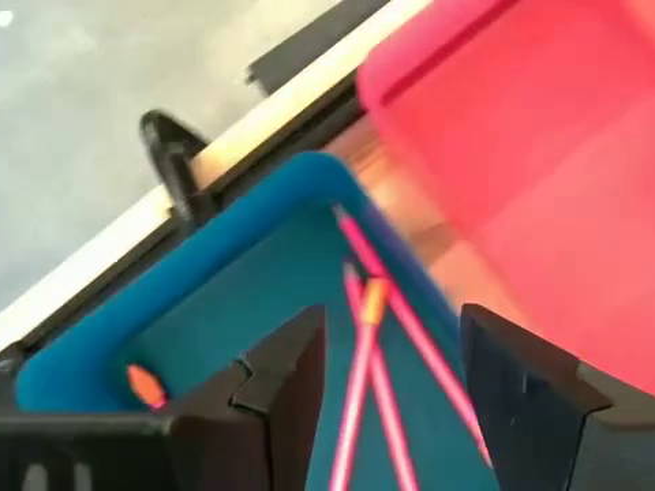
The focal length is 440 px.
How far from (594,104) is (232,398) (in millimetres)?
273

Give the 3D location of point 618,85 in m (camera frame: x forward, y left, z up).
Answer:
(0.247, -0.172, 0.095)

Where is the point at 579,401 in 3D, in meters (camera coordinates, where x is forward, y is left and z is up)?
(0.059, -0.035, -0.022)

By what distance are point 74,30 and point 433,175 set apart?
1287 millimetres

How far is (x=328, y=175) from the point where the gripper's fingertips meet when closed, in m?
0.133

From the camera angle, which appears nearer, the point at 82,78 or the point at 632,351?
the point at 632,351

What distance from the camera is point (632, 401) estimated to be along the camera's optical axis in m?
0.058

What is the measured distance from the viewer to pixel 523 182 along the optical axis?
0.827ft

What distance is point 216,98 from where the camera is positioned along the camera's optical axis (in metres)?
1.148

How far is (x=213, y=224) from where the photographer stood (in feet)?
0.676

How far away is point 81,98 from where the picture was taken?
3.879 ft

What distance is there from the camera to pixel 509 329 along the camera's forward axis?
3.41 inches

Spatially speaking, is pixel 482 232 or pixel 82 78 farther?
pixel 82 78

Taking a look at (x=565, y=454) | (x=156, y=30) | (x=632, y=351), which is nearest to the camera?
(x=565, y=454)

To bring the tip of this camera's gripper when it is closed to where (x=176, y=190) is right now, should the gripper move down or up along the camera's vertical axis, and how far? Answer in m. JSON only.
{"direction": "up", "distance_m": 0.049}

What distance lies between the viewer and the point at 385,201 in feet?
0.859

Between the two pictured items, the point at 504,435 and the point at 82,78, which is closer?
the point at 504,435

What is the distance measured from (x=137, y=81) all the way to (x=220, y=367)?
1.112 metres

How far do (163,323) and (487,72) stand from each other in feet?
0.803

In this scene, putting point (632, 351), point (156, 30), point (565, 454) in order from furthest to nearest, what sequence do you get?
1. point (156, 30)
2. point (632, 351)
3. point (565, 454)

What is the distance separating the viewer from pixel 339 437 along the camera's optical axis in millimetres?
257

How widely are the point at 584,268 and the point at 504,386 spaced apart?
205 millimetres

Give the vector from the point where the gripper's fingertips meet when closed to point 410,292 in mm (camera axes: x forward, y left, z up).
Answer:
(144, -30, -7)

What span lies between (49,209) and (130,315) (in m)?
1.125

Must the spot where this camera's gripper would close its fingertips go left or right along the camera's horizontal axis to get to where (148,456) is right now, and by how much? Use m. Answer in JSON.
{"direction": "left", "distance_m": 0.033}

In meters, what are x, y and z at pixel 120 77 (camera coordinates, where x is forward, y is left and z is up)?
(1.175, 0.528, 0.433)

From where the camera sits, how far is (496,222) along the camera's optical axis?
253 mm
